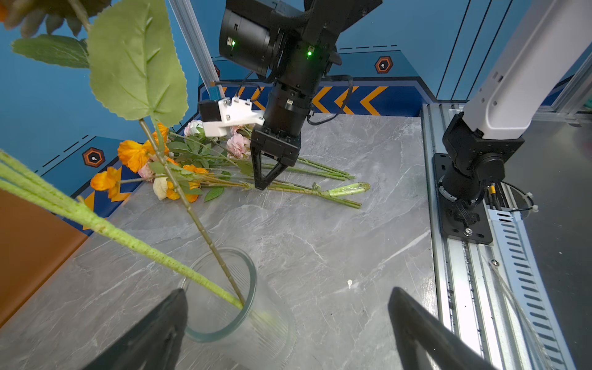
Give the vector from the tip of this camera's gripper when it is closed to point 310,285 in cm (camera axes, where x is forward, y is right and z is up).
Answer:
(25.1, 3.8, -11.1)

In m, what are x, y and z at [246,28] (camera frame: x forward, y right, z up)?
(0.225, -0.045, 0.154)

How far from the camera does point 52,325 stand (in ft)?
1.221

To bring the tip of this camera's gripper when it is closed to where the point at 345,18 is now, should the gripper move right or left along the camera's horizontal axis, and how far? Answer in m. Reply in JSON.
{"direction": "right", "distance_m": 0.055}

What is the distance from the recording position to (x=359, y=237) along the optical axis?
0.384 m

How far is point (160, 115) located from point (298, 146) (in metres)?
0.158

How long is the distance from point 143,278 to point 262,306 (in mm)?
347

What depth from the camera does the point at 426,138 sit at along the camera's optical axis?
1.698 feet

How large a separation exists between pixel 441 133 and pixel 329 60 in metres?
0.435

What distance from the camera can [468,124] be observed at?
31.1 cm

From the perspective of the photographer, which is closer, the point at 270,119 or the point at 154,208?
the point at 270,119

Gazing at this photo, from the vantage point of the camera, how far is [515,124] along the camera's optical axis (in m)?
0.277

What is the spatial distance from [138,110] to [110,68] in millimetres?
28

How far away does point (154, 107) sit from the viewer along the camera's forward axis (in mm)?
165

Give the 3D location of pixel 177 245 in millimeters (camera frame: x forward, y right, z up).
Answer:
(438, -234, -126)

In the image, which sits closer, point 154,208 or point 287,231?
point 287,231

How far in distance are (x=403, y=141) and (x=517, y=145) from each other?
0.239 meters

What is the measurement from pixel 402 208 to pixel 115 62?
1.479 ft

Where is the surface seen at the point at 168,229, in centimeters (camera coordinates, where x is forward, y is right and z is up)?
(46.8, -27.0, -10.2)

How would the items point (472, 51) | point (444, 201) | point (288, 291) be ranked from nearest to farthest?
point (288, 291) → point (444, 201) → point (472, 51)

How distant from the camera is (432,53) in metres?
0.526

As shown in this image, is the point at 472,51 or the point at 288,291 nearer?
the point at 288,291

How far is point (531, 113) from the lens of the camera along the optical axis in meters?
0.266

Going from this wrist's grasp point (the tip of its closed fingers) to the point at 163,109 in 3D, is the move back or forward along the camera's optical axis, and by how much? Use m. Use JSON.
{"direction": "forward", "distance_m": 0.078}

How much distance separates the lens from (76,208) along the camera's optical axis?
12.9 centimetres

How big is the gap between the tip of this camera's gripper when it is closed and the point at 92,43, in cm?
18.1

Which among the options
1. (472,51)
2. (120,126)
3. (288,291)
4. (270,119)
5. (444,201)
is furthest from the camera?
(120,126)
